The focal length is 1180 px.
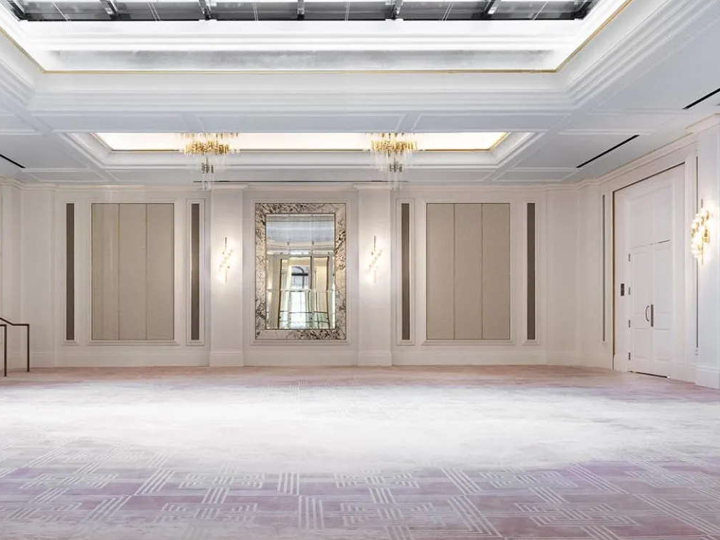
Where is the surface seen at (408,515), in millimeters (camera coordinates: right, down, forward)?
(202, 1043, 5183)

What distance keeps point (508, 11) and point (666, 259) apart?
6.34 m

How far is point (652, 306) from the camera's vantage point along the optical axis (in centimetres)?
1737

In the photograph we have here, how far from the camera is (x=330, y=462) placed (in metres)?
6.95

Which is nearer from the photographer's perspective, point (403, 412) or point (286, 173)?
point (403, 412)

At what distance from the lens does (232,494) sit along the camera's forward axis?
5.74 metres

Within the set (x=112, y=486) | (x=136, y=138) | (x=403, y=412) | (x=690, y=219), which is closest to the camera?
(x=112, y=486)

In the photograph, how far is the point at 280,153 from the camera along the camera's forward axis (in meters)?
18.0

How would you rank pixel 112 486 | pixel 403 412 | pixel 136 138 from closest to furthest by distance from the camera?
pixel 112 486
pixel 403 412
pixel 136 138

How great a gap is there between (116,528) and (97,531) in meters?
0.09

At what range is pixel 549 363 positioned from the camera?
20.6 m

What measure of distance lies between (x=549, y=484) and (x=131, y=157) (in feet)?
42.8

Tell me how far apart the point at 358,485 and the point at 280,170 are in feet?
43.4

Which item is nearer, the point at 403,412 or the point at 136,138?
the point at 403,412

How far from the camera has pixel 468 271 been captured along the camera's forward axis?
20.8m

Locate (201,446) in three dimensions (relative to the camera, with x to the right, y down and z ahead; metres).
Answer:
(-1.03, 1.13, 7.72)

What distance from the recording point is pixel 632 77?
11492 mm

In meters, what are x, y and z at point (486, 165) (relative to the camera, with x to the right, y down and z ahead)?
(1.94, -1.63, 18.26)

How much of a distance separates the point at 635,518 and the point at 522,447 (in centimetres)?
264

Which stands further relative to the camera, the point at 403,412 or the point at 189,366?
the point at 189,366

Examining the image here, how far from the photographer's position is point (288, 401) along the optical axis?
1159 cm

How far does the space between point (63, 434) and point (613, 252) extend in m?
12.6

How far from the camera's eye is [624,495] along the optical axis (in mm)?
5787
